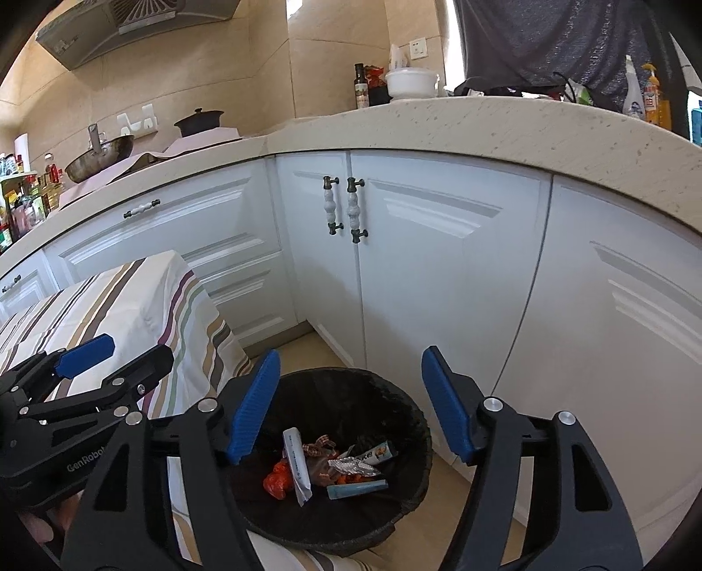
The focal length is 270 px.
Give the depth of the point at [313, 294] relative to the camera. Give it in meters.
0.86 meters.

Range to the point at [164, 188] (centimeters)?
58 centimeters.

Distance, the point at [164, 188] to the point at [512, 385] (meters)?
0.88 meters.

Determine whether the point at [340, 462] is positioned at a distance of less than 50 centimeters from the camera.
Yes.

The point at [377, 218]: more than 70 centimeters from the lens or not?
No.

